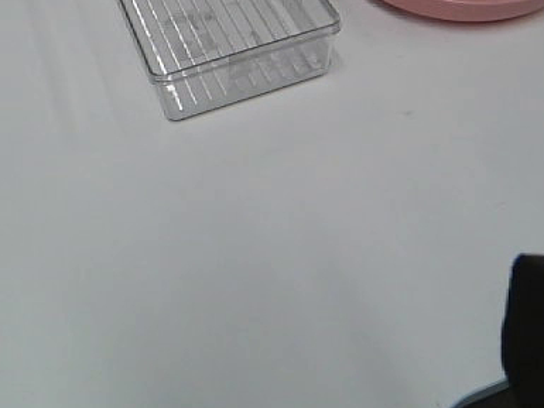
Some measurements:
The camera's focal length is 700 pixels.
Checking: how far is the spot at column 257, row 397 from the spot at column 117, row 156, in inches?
About 7 inches apart.
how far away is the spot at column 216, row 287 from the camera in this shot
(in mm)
399 millimeters.
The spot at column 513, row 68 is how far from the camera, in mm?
Around 492 millimeters.
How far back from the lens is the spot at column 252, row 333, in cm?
Somewhere near 38 centimeters.
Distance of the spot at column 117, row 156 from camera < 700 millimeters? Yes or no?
yes
